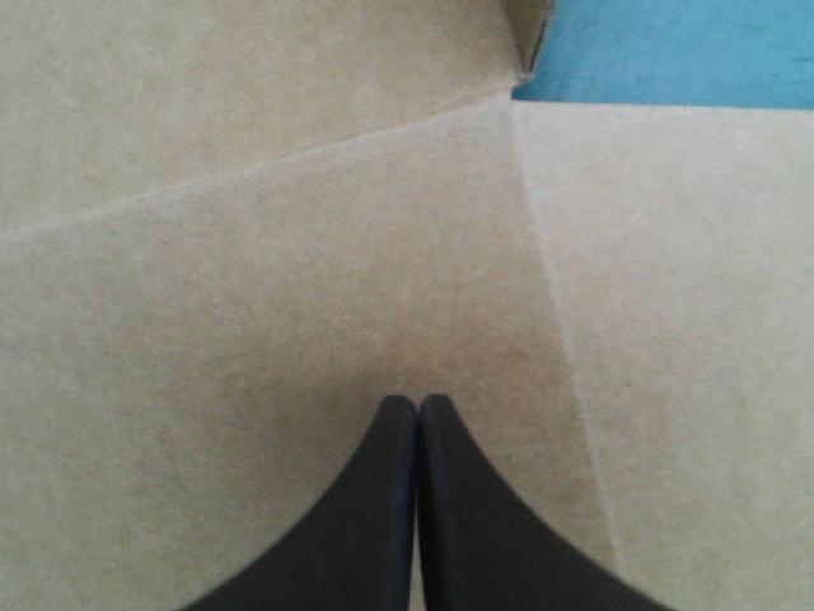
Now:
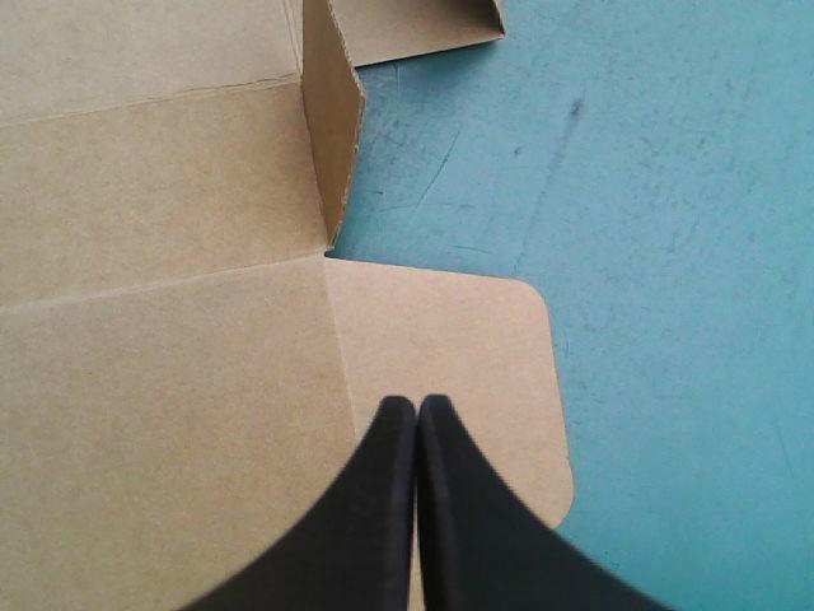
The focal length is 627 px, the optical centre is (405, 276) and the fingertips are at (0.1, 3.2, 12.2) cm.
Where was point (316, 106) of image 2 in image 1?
out of view
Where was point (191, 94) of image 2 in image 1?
out of view
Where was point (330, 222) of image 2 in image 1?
[521, 19]
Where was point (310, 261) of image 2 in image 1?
[483, 113]
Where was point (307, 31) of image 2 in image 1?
out of view
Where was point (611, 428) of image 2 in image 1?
out of view
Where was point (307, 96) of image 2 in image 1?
out of view
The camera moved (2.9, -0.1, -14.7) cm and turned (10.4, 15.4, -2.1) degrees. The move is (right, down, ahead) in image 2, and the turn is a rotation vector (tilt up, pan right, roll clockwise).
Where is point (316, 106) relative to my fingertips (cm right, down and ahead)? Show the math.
Match in image 1: out of view, so can't triangulate
Estimated depth ≈ 28.3 cm
Right of the camera = (x - centre x) · depth / focal length = (316 - 405) · 28.3 / 627 = -4.0 cm
Down from the camera = (y - centre y) · depth / focal length = (106 - 276) · 28.3 / 627 = -7.7 cm
Offset = (right, down, depth) - fingertips = (-4.0, -7.7, 28.3) - (0.1, 3.2, 12.2) = (-4.1, -10.9, 16.1) cm
If I closed now, would that point be between the fingertips? no
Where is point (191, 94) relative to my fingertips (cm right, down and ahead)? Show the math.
Match in image 1: out of view, so can't triangulate
Estimated depth ≈ 30.6 cm
Right of the camera = (x - centre x) · depth / focal length = (191 - 405) · 30.6 / 627 = -10.4 cm
Down from the camera = (y - centre y) · depth / focal length = (94 - 276) · 30.6 / 627 = -8.9 cm
Offset = (right, down, depth) - fingertips = (-10.4, -8.9, 30.6) - (0.1, 3.2, 12.2) = (-10.5, -12.1, 18.4) cm
If I closed now, would that point be between the fingertips? no
